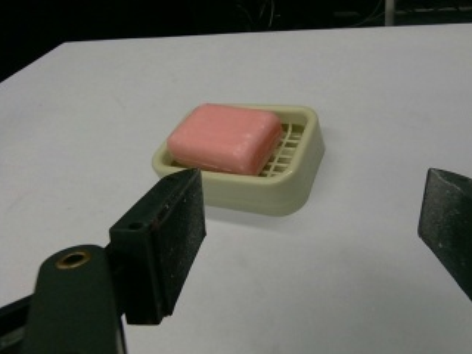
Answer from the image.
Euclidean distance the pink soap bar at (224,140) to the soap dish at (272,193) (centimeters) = 5.2
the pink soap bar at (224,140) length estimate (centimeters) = 8.0
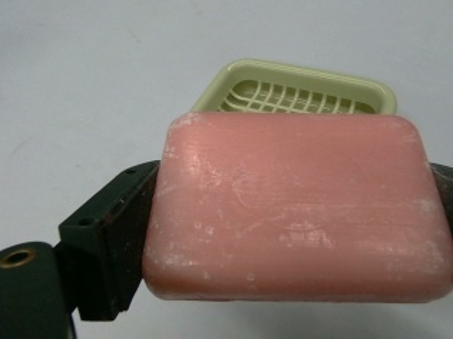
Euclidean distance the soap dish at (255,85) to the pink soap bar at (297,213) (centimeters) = 17.2
